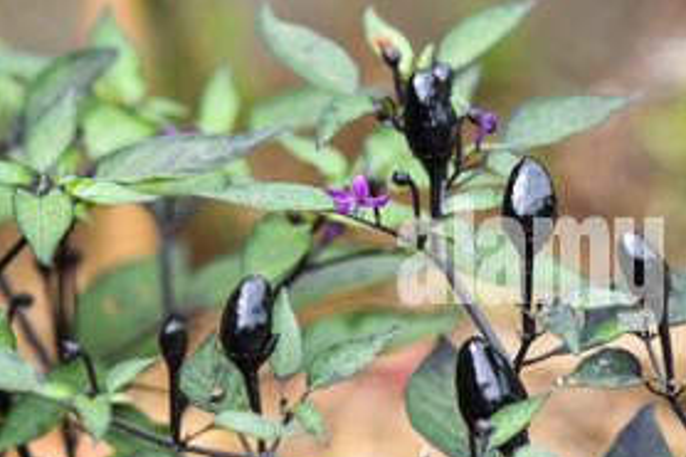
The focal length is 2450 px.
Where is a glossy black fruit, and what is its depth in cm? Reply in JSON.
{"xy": [433, 124], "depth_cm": 55.2}
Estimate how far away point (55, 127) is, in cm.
60.1
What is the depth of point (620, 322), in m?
0.56
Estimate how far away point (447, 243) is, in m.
0.56
